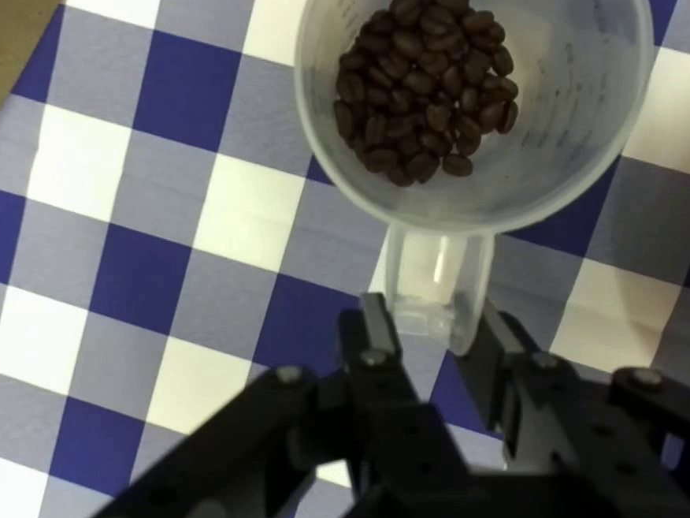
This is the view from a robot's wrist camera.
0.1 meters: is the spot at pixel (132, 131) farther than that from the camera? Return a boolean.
true
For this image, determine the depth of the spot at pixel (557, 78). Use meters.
0.170 meters
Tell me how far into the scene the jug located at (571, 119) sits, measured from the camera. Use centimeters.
16.2 centimeters
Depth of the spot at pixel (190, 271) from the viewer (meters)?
0.260 meters
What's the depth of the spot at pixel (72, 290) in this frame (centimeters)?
26.5 centimeters
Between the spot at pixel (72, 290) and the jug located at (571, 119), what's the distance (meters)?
0.222 meters
